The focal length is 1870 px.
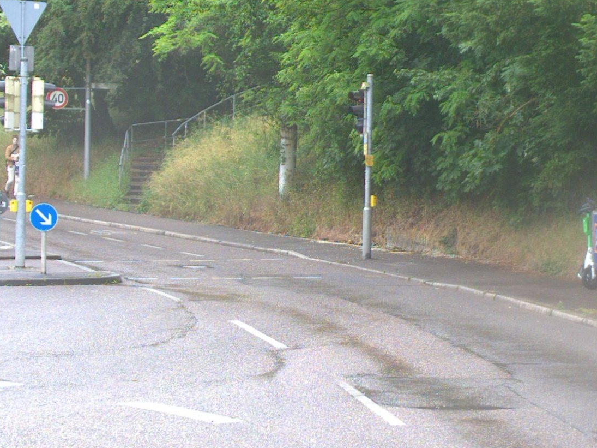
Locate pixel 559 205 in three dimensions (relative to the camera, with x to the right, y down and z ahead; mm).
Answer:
(4393, -306, 31440)

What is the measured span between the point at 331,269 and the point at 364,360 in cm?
1474

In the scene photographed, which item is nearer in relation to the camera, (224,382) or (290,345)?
(224,382)

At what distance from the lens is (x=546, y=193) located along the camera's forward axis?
32454 mm

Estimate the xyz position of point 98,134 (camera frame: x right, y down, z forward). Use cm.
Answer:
(-601, -268, 5643)

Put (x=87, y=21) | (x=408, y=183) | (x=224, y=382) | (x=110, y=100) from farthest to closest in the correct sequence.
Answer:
(x=110, y=100) > (x=87, y=21) > (x=408, y=183) > (x=224, y=382)

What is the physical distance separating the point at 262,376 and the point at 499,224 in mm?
18068

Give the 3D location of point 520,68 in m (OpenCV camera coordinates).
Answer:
(3.60, -2.49, 30.22)

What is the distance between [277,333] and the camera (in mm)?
20297

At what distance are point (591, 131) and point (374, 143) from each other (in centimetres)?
987

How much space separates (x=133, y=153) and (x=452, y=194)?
18909mm

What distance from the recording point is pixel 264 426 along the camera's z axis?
42.0 feet

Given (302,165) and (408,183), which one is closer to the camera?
(408,183)

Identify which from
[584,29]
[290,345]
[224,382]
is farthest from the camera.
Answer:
[584,29]

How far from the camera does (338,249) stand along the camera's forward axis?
35600mm

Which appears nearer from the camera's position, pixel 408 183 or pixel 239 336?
pixel 239 336

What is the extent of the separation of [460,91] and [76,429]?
19.1 meters

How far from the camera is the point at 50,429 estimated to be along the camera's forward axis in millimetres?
12655

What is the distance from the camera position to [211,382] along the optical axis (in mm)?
15685

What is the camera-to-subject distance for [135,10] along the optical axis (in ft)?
166

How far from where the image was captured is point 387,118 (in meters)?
33.6

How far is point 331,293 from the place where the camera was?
1040 inches

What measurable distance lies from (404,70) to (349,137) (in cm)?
294
